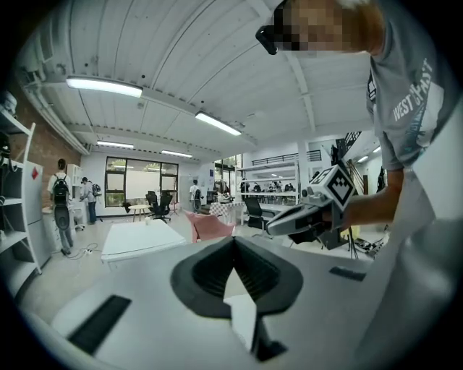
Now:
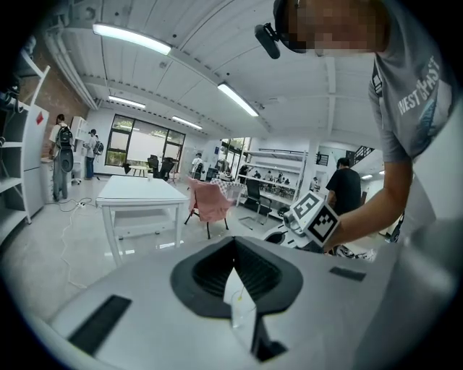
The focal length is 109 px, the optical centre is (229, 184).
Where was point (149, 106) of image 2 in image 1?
[137, 145]
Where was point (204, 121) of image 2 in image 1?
[192, 149]
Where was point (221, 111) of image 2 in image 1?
[206, 137]
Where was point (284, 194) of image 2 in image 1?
[286, 201]
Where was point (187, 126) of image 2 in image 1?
[178, 156]
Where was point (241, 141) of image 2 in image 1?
[233, 158]
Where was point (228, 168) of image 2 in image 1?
[226, 187]
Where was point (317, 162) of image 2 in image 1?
[311, 159]
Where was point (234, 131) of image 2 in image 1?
[223, 152]
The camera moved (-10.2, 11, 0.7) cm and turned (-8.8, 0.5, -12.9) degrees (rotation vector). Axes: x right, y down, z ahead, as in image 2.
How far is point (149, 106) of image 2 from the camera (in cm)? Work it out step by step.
In image 1: (137, 145)
Lens distortion: too large to triangulate
Depth by eye ≈ 278.8 cm
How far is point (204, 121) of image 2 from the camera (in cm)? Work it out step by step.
In image 1: (192, 149)
Lens distortion: too large to triangulate
Depth by eye ≈ 348.5 cm
